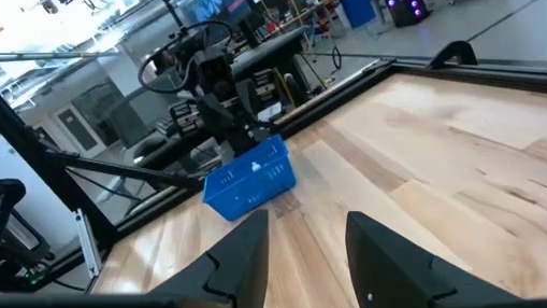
Operator: Distance from camera: which is greater, pixel (x=536, y=14) or pixel (x=350, y=5)?
A) pixel (x=536, y=14)
B) pixel (x=350, y=5)
Robot: B
Operator: What distance separates pixel (x=94, y=11) from the camera?
A) 4.28 m
B) 3.01 m
C) 6.09 m
Robot: A
Operator: Could you figure out which of pixel (x=157, y=242) and pixel (x=536, y=45) is farther away?
A) pixel (x=157, y=242)
B) pixel (x=536, y=45)
Robot: B
Operator: What's the range from the camera to pixel (x=358, y=232)?
A) 0.02 m
B) 0.05 m
C) 0.09 m
D) 0.03 m
Robot: C
Operator: Estimate the distance from the camera to pixel (x=263, y=151).
A) 0.40 m
B) 0.25 m
C) 0.99 m
D) 0.63 m
Robot: D
Operator: Let me check the distance from pixel (x=94, y=11) to pixel (x=157, y=242).
A) 4.56 m
B) 8.36 m
Robot: A
Operator: What is the Euclidean distance between pixel (x=536, y=45) and pixel (x=358, y=232)?
A) 2.98 m
B) 1.51 m
C) 0.76 m
Robot: A
